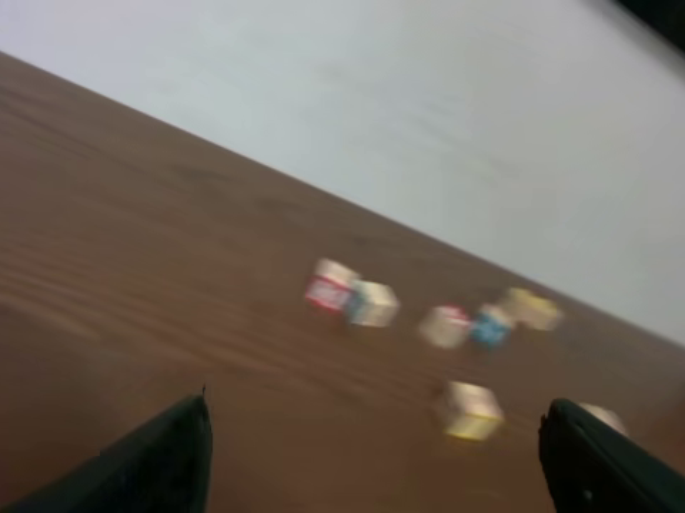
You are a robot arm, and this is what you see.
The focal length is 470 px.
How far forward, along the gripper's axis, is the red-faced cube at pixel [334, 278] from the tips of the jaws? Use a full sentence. The axial distance from the jaws to the red-faced cube at pixel [334, 278] is 29.3 centimetres.
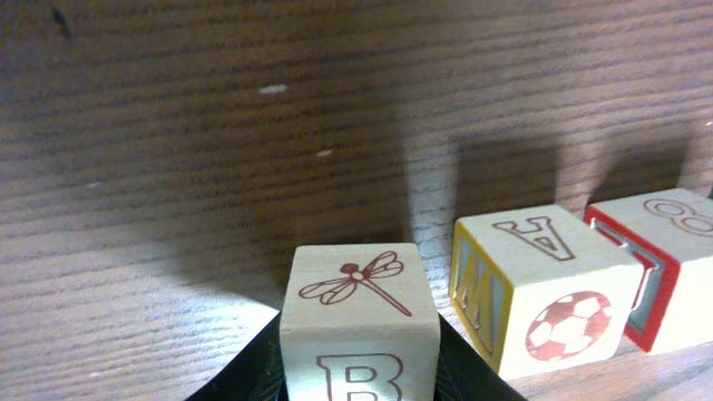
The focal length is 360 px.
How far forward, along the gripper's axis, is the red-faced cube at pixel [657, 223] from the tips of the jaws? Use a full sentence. The axial distance from the jaws to the red-faced cube at pixel [657, 223] is 0.9 centimetres.
